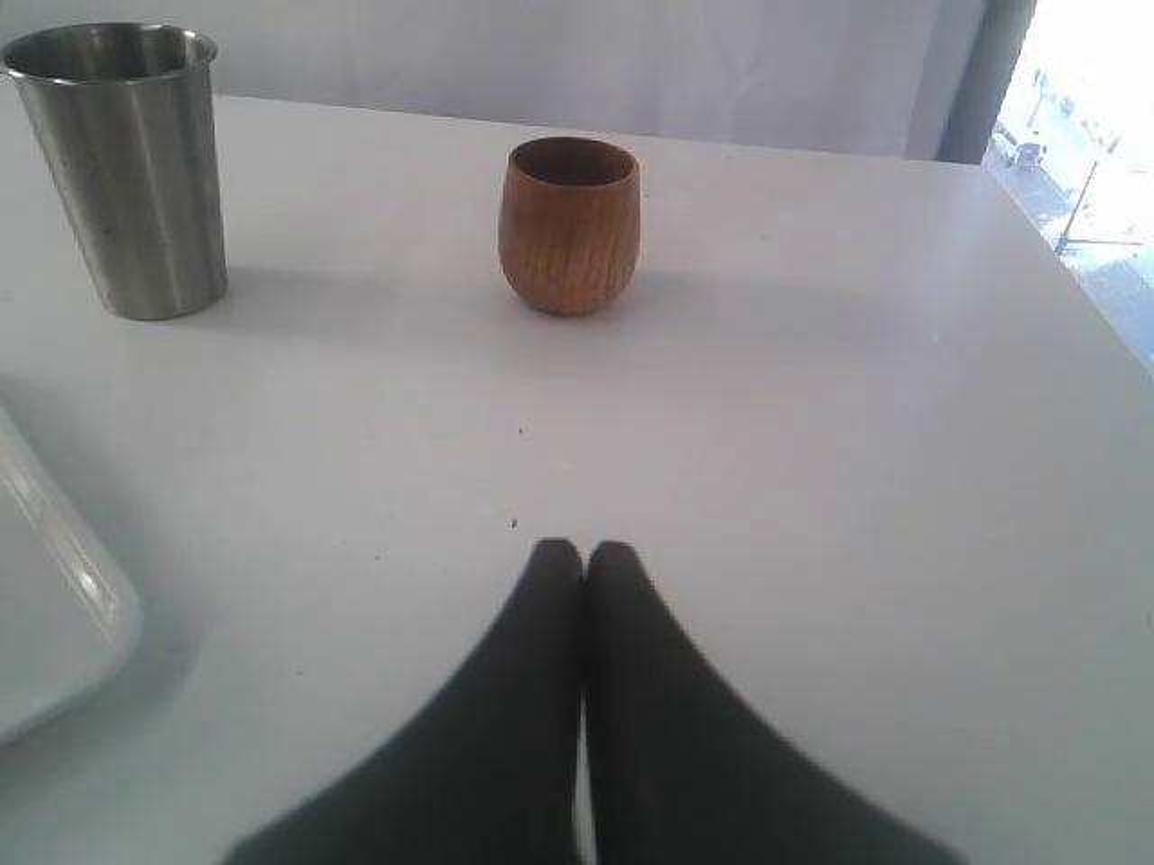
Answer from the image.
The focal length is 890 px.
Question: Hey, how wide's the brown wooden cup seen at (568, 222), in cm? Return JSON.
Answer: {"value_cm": 7.4}

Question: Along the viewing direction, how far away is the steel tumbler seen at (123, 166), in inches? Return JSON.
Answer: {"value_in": 15.8}

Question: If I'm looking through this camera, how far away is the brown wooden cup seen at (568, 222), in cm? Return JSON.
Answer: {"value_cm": 43.5}

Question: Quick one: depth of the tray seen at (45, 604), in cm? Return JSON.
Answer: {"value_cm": 30.8}

